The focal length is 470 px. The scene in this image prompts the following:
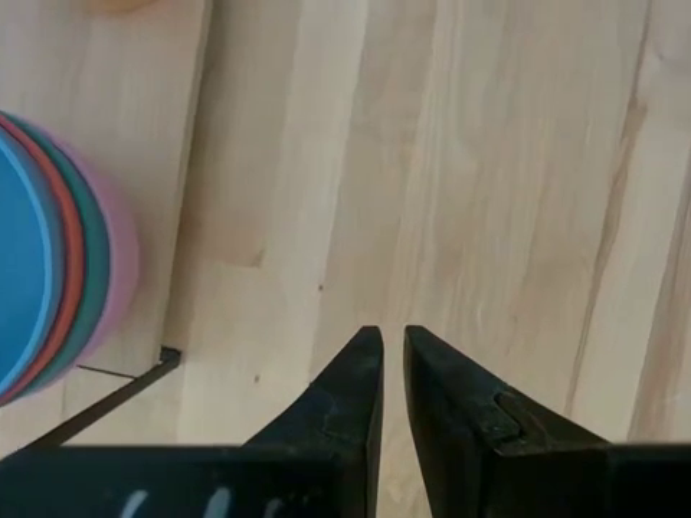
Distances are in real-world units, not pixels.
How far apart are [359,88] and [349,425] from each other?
1.000 feet

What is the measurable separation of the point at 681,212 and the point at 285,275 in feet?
0.92

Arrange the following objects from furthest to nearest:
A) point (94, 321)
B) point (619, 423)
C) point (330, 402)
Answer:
point (619, 423)
point (94, 321)
point (330, 402)

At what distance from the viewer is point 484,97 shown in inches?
12.71

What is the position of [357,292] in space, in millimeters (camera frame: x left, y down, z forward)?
(-9, 25, 339)

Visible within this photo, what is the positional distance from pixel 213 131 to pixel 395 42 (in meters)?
0.14

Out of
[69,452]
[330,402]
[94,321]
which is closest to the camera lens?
[69,452]

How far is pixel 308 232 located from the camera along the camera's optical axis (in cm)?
33.9

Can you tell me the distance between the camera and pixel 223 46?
33.7cm

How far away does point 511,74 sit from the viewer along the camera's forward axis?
32.0cm

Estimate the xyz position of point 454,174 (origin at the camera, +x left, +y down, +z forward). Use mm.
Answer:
(-77, -59, 328)

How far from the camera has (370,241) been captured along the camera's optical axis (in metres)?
0.34

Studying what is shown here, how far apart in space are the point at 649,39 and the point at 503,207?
5.89 inches

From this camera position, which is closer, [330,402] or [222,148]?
[330,402]

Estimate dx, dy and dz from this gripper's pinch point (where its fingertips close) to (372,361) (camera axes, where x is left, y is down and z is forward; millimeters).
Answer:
(8, -2, -26)

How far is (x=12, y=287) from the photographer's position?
248mm

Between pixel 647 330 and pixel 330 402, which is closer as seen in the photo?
pixel 330 402

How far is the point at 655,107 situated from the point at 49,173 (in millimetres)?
364

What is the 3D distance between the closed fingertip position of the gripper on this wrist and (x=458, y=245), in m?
0.23

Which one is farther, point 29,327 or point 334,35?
point 334,35

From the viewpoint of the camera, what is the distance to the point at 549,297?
0.33m

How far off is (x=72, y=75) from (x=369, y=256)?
227mm

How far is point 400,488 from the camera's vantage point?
13.55 inches

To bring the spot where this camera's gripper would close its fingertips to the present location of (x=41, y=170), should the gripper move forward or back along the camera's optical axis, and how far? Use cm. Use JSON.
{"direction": "forward", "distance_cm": 8.9}

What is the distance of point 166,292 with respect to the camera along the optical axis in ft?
1.02

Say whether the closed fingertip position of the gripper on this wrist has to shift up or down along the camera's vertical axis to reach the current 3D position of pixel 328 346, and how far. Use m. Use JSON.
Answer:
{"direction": "down", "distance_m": 0.044}

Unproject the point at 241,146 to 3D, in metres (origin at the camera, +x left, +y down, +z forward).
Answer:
(0.076, -0.082, 0.340)
